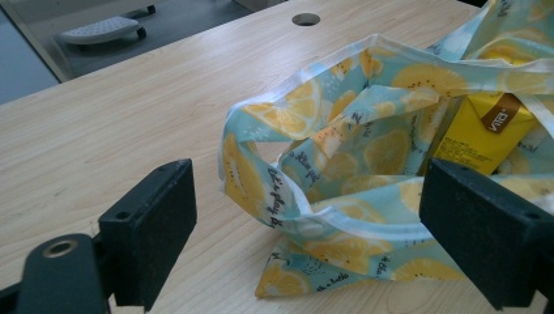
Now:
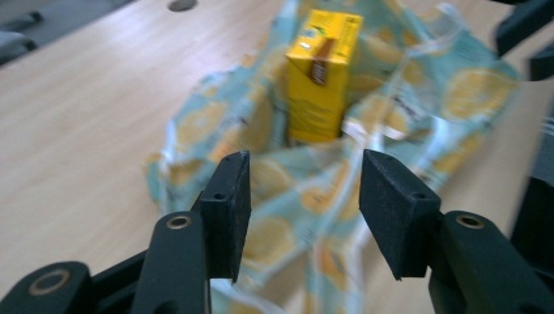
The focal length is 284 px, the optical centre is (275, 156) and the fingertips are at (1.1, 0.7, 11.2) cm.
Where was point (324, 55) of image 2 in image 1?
[516, 106]
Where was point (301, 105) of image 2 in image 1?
[456, 146]
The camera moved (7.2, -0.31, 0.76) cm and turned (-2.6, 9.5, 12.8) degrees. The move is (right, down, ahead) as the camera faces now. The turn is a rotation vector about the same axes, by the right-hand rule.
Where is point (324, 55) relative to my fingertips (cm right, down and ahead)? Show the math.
In image 1: (516, 106)
Lens distortion: small
Corrected for the turn = (516, 106) rotated by (2.6, -9.5, -12.8) degrees = (431, 57)
Disparity in x = 431 − 324 = 107 px
Pixels from centre = 431 − 275 = 156 px
Depth = (focal length × move right − pixels from centre × move ahead) ÷ disparity = (284 × 7.2 − 156 × 0.76) ÷ 107 = (2044.8 − 118.56) ÷ 107 = 1926.24 ÷ 107 = 18.0 cm
Right of the camera = (x − centre x) × depth ÷ focal length = (324 − 275) × 18.0 ÷ 284 = 3.1 cm
Down from the camera = (y − centre y) × depth ÷ focal length = (55 − 156) × 18.0 ÷ 284 = -6.4 cm
Offset = (right, down, depth) − fingertips = (3.1, -6.4, 18.0) − (1.1, 0.7, 11.2) = (2.0, -7.1, 6.8) cm
Between the fingers? no
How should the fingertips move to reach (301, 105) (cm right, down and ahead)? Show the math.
In image 1: (456, 146)
Lens distortion: small
Corrected for the turn = (456, 146) rotated by (2.6, -9.5, -12.8) degrees = (389, 103)
Disparity in x = 389 − 301 = 88 px
Pixels from centre = 389 − 275 = 114 px
Depth = (focal length × move right − pixels from centre × move ahead) ÷ disparity = (284 × 7.2 − 114 × 0.76) ÷ 88 = (2044.8 − 86.64) ÷ 88 = 1958.16 ÷ 88 = 22.3 cm
Right of the camera = (x − centre x) × depth ÷ focal length = (301 − 275) × 22.3 ÷ 284 = 2.0 cm
Down from the camera = (y − centre y) × depth ÷ focal length = (105 − 156) × 22.3 ÷ 284 = -4.0 cm
Offset = (right, down, depth) − fingertips = (2.0, -4.0, 22.3) − (1.1, 0.7, 11.2) = (0.9, -4.7, 11.1) cm
Between the fingers? no
